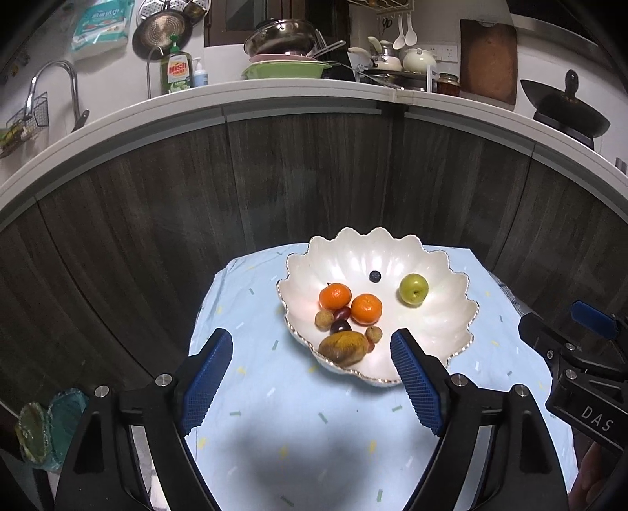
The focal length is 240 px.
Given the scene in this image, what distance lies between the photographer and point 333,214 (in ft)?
2.03

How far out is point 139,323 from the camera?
17.82 inches

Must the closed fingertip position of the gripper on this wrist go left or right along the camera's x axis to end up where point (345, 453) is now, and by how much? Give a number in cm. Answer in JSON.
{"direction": "right", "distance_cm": 3.9}

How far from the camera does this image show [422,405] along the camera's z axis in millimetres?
73

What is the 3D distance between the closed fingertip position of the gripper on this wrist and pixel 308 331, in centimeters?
18.6

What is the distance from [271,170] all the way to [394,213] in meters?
0.41

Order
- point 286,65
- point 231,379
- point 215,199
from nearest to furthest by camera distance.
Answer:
point 231,379
point 215,199
point 286,65

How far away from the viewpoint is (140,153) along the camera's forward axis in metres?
0.30

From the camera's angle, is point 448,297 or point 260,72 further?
point 260,72

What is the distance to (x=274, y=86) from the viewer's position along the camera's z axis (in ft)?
1.12

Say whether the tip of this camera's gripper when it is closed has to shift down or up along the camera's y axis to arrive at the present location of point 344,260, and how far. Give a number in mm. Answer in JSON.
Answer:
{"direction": "up", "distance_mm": 47}

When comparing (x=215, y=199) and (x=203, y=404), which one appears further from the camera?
(x=215, y=199)

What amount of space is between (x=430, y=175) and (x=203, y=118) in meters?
0.53

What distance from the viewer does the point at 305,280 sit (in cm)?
37.4

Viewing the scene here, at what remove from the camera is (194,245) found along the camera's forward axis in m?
0.45

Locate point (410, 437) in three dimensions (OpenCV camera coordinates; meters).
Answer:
(0.116, 0.196, 0.210)

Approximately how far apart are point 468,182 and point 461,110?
0.556ft

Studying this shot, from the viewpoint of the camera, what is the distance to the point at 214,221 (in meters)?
0.45

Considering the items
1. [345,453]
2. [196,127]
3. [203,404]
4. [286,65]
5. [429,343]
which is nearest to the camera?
[203,404]

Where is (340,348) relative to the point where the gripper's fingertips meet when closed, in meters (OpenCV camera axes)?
(0.031, 0.050, 0.110)

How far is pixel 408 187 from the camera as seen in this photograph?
605mm

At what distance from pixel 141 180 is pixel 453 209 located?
2.192 feet

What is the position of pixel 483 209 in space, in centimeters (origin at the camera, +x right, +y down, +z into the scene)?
(39.2, -13.0, 43.3)

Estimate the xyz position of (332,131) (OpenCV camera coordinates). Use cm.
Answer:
(5.0, -30.5, 48.1)

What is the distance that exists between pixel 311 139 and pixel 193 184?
0.26 meters

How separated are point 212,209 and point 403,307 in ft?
1.28

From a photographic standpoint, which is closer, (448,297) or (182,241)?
(448,297)
